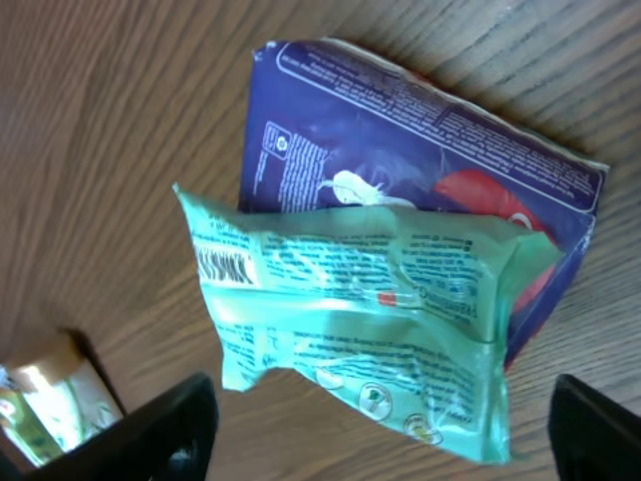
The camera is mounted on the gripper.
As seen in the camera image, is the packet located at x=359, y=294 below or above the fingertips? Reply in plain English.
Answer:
In the camera image, the packet located at x=359, y=294 is above the fingertips.
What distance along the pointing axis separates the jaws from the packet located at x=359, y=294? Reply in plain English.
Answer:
Something like 3.9 centimeters.
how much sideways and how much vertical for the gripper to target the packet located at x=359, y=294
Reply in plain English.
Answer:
0.6 centimeters to the left and 0.2 centimeters up in the gripper's frame.
